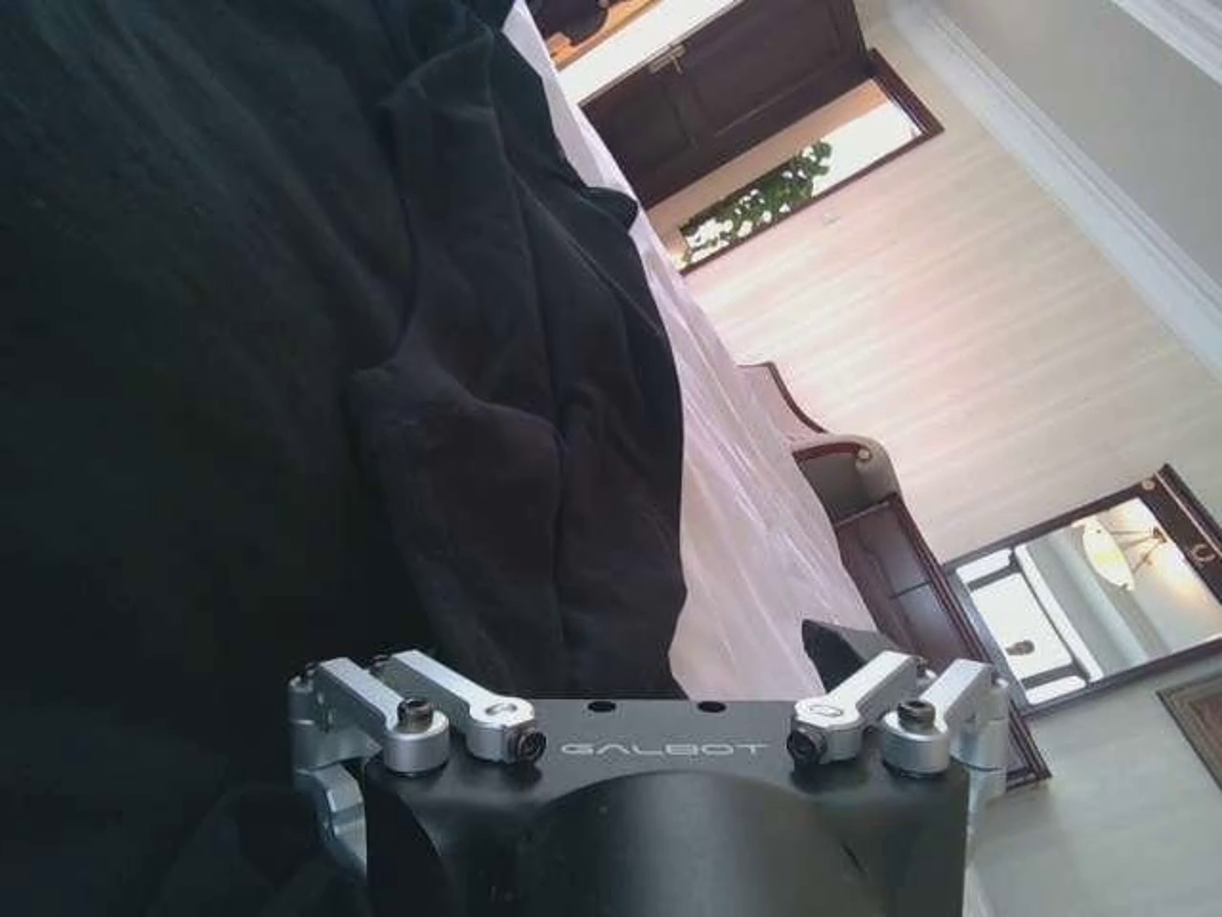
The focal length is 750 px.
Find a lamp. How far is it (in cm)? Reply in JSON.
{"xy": [1104, 545], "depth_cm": 306.4}
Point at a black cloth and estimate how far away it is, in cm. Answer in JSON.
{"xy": [340, 396], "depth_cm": 19.9}
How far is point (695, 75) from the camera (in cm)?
465.0
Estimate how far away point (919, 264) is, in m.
4.035
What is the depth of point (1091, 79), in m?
3.399
